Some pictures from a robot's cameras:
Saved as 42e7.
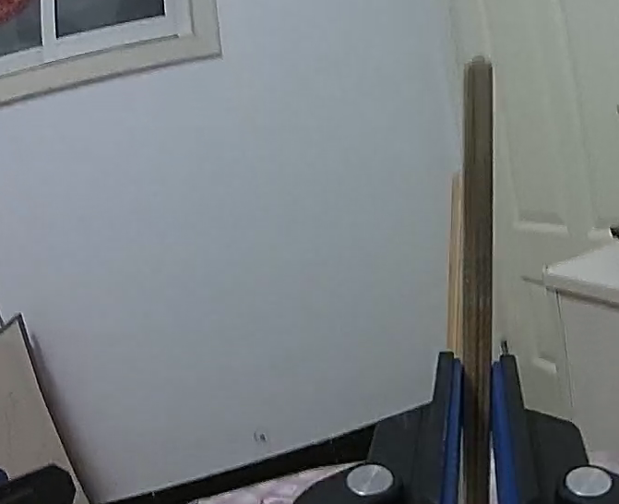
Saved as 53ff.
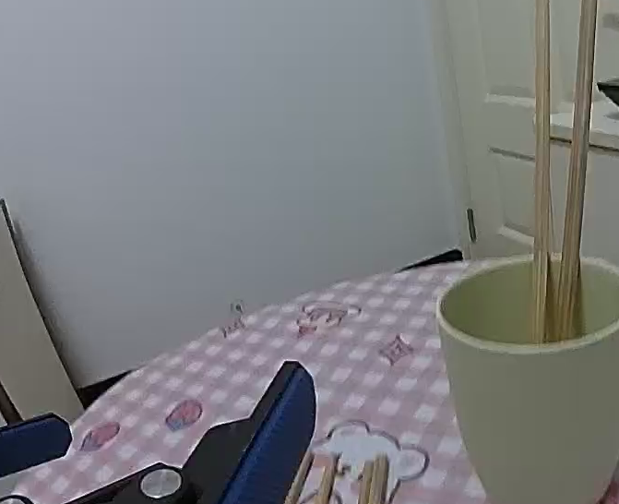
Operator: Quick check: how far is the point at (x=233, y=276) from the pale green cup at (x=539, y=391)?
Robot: About 1.57m.
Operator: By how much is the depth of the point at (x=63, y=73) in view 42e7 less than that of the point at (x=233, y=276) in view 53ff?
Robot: 0.29m.
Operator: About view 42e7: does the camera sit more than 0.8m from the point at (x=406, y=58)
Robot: Yep.
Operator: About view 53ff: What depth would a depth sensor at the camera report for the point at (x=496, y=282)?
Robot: About 0.24m.
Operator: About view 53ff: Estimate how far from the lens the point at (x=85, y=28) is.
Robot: About 1.38m.
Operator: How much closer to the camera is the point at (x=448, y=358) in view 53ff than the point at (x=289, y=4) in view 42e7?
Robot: 1.31m.
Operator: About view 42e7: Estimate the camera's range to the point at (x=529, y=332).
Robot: About 1.52m.
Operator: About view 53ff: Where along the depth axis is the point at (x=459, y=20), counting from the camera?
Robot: About 1.50m.
